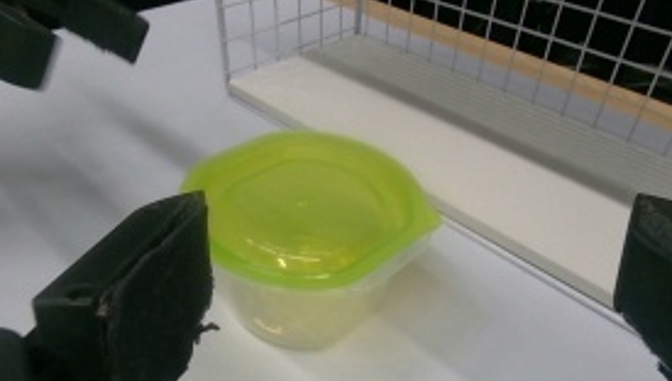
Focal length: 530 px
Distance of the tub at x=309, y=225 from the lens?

22.4 cm or so.

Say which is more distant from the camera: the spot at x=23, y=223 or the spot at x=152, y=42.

It would be the spot at x=152, y=42.

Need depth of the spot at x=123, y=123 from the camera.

Roughly 39.6 cm.

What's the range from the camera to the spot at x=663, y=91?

About 43.3 cm from the camera.

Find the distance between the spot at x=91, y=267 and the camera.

Estimated at 7.2 cm.

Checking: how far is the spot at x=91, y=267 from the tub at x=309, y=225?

Just about 15.4 cm.

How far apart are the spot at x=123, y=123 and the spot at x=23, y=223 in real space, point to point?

The distance is about 11.4 cm.

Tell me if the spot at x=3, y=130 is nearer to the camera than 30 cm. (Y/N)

N

